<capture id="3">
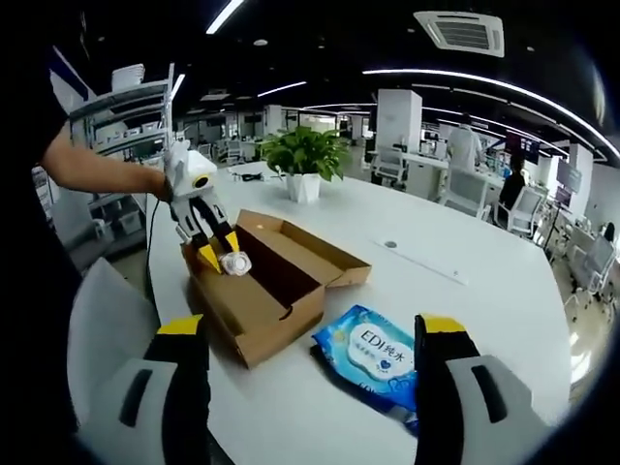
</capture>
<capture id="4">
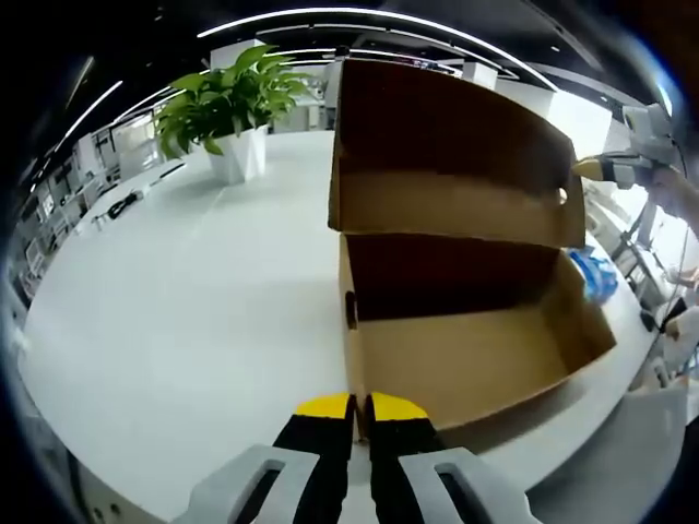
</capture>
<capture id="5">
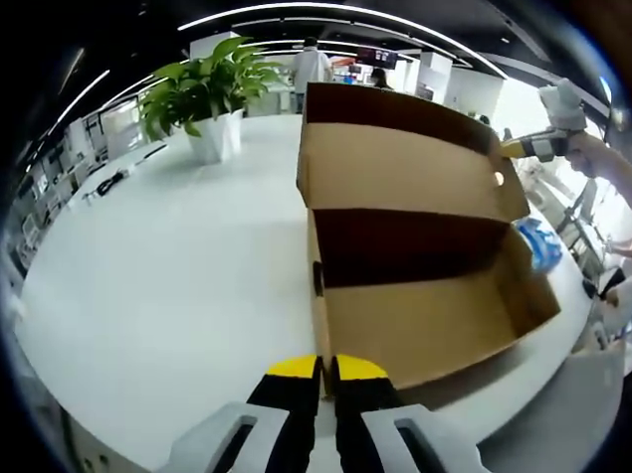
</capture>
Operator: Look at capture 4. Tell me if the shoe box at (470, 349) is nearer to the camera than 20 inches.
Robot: yes
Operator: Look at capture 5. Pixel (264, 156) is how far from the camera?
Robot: 19.9 inches, roughly.
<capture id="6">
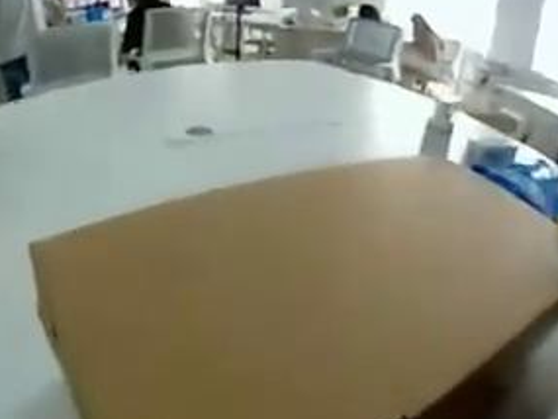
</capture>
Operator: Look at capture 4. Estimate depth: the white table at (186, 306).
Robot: Its depth is about 9.1 inches.
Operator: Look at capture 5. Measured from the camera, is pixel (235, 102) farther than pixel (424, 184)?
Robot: yes
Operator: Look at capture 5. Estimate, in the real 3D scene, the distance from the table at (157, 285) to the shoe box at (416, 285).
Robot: My estimate is 13.3 inches.
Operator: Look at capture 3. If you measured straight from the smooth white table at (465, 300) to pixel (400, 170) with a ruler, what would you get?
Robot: Approximately 119.3 inches.
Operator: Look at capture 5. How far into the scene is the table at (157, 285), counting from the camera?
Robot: Depth: 8.9 inches.
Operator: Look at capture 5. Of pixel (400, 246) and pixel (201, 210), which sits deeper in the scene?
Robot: Pixel (201, 210) is farther.
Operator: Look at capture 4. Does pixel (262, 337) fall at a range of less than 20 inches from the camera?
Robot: yes
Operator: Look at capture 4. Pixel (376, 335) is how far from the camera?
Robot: I'd estimate 8.5 inches.
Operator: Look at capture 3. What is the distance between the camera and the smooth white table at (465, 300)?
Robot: The camera is 13.7 inches from the smooth white table at (465, 300).
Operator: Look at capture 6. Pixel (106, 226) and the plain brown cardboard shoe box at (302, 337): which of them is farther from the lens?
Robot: pixel (106, 226)
